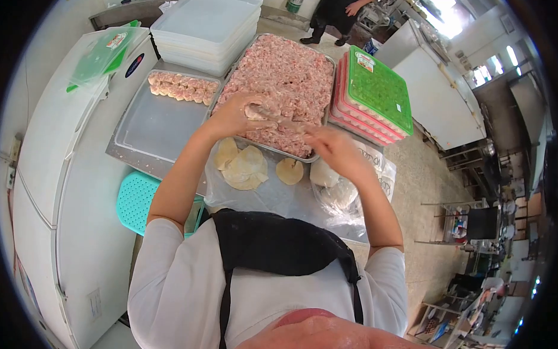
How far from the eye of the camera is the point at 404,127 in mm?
502

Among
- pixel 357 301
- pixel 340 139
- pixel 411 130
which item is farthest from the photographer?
pixel 411 130

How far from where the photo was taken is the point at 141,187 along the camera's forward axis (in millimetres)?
650

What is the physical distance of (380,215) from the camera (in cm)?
30.5

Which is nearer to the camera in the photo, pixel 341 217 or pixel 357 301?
pixel 357 301

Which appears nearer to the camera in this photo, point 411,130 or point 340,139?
point 340,139

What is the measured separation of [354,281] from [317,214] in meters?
0.34

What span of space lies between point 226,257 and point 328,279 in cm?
14.2

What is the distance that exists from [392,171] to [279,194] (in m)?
0.40

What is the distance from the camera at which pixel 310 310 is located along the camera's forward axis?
0.292ft

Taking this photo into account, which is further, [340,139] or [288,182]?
[288,182]

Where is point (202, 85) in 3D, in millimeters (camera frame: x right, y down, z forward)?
(-247, -290, 507)

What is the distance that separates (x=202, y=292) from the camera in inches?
6.26

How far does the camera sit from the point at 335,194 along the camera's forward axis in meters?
0.50

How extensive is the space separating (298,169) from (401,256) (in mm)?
385

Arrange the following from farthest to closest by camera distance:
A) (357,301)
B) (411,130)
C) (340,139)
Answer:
(411,130), (340,139), (357,301)

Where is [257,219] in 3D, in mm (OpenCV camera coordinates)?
(-35, 74, 297)

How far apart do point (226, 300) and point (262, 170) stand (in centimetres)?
41.1

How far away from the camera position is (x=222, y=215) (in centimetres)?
28.2

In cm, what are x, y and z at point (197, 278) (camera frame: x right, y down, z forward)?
(-9.6, 12.1, 17.5)

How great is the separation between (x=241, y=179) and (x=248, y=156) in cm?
7.1

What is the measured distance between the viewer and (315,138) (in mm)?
314

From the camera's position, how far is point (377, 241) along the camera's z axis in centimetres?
33.1
